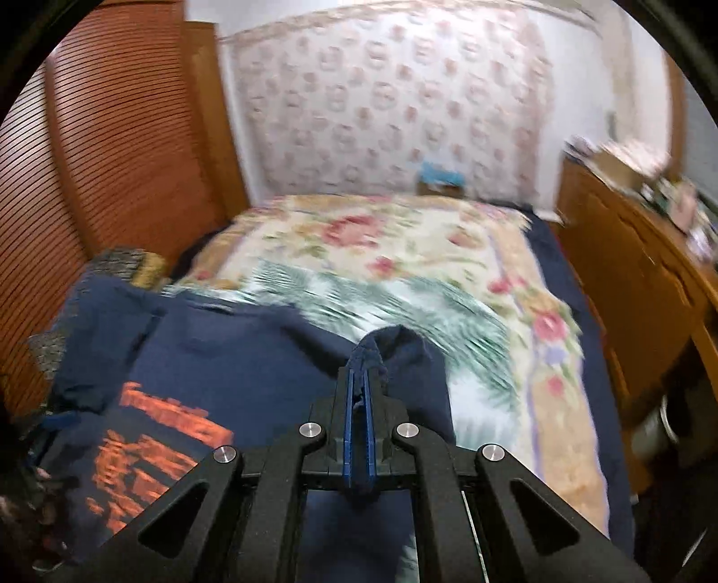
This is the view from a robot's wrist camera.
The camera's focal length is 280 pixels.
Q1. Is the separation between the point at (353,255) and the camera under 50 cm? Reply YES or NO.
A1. NO.

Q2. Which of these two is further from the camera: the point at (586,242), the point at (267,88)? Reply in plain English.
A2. In this photo, of the point at (586,242) and the point at (267,88), the more distant one is the point at (267,88).

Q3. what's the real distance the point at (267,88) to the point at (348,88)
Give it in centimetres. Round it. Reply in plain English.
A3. Going straight from the point at (267,88) to the point at (348,88) covers 63 cm.

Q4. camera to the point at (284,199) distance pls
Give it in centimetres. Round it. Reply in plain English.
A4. The point at (284,199) appears at a camera distance of 144 cm.

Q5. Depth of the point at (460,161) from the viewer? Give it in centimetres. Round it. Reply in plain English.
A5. The camera is separated from the point at (460,161) by 168 cm.

